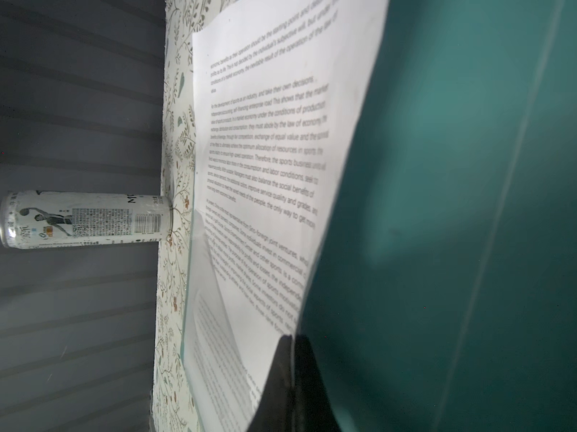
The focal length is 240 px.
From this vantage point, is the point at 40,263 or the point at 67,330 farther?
the point at 67,330

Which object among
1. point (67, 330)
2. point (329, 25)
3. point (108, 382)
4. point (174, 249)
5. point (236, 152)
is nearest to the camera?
point (329, 25)

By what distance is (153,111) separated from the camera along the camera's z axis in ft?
1.341

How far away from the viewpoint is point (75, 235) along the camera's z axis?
26.4 centimetres

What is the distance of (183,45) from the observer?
0.282 metres

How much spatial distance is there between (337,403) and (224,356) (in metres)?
0.109

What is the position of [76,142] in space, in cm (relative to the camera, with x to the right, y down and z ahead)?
(-30.7, -10.1, 36.0)

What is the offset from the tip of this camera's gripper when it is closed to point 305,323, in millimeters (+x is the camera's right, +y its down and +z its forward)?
(6, -5, 10)

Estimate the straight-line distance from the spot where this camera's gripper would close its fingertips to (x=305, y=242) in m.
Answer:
0.039

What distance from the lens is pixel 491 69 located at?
5.2 cm

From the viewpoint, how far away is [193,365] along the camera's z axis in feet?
0.782

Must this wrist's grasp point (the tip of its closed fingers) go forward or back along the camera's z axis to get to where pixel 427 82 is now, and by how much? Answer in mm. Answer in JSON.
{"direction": "back", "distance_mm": 34}

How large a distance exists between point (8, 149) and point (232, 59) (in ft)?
1.189

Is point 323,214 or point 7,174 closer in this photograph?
point 323,214

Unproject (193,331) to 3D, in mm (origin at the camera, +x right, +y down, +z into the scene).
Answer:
(-90, 104, 237)

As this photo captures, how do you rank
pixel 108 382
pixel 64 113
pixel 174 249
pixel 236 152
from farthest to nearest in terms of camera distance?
pixel 108 382 → pixel 64 113 → pixel 174 249 → pixel 236 152

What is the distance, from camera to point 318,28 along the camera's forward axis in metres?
0.092

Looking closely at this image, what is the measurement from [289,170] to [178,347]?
27.6cm

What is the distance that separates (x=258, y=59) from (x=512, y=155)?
5.02 inches

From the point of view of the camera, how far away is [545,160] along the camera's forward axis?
4.7cm

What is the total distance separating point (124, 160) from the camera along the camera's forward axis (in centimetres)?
39.6

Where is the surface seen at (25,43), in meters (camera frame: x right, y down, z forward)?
(-0.339, -0.210, 0.317)

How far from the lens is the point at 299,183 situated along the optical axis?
0.106 meters

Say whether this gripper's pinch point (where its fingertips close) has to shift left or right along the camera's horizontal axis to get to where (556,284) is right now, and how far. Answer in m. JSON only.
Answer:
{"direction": "right", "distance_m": 0.051}

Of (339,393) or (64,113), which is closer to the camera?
(339,393)

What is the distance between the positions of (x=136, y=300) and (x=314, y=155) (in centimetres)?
46.8

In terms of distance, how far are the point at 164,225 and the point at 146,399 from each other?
0.375 metres
